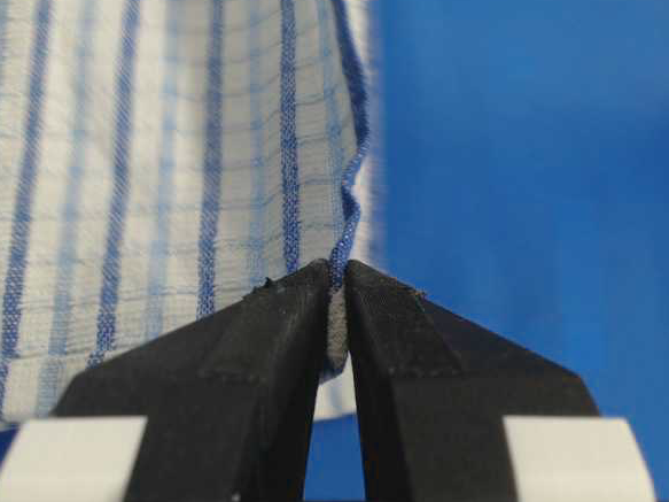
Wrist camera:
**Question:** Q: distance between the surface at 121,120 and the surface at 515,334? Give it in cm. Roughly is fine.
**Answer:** 16 cm or so.

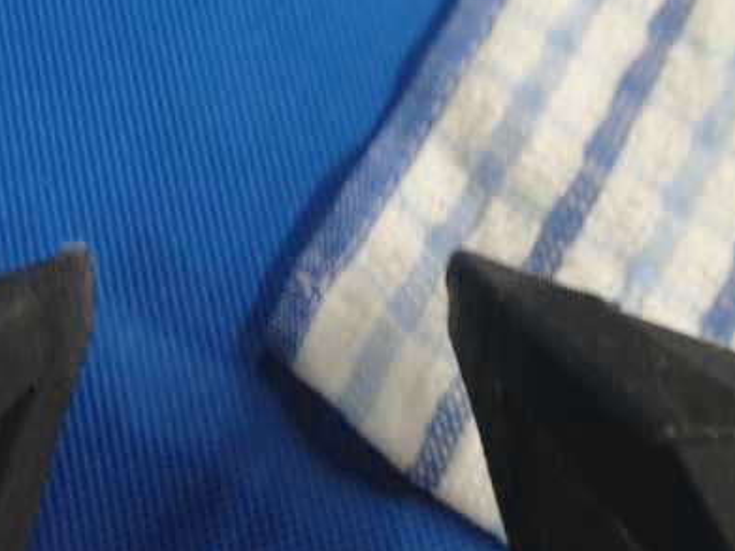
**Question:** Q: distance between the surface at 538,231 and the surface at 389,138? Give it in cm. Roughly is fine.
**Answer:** 3 cm or so.

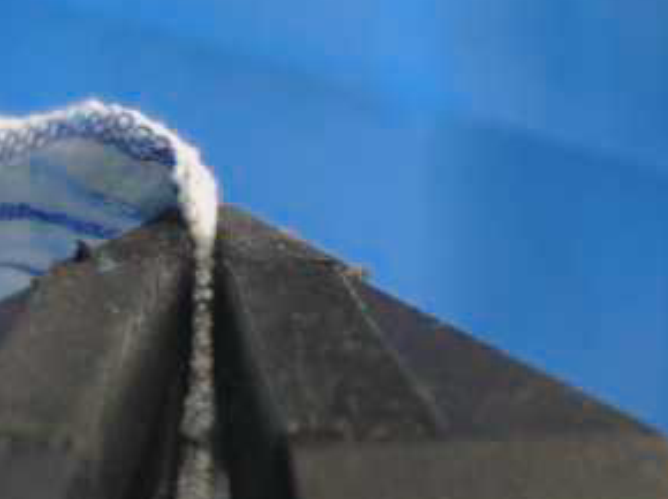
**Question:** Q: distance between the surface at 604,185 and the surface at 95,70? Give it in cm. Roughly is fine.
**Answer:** 15 cm or so.

